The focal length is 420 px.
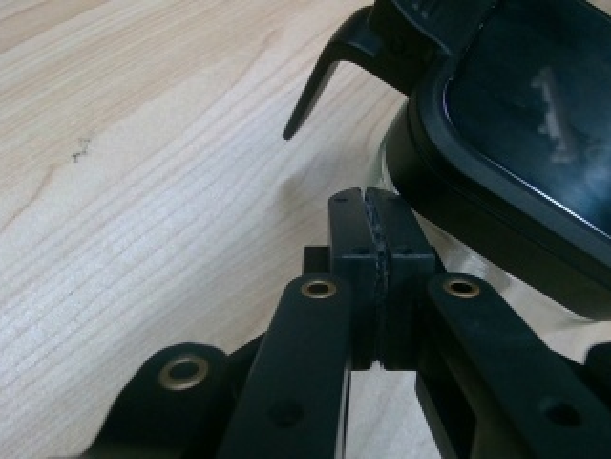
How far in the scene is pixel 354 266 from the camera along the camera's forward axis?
0.084 m

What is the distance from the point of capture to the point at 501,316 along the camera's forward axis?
67 millimetres

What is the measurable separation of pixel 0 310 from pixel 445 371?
142 mm

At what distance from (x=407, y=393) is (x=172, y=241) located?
0.336ft

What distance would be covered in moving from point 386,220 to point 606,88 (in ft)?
0.208

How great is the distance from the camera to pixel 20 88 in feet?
0.560

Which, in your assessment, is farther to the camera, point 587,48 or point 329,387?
point 587,48

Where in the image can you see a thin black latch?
(317, 81)

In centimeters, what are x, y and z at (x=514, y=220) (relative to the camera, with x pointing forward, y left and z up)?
(8.6, -4.5, 0.2)

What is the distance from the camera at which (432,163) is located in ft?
0.292

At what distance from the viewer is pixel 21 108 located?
6.61 inches

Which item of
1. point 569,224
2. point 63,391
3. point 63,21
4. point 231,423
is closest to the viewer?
point 231,423

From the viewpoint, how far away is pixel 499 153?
86mm

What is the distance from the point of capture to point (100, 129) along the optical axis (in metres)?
0.169

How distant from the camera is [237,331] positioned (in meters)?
0.148

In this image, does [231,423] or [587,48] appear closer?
[231,423]

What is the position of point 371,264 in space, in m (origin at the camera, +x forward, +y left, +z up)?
(0.083, -0.013, -0.007)

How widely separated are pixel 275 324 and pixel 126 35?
0.564ft
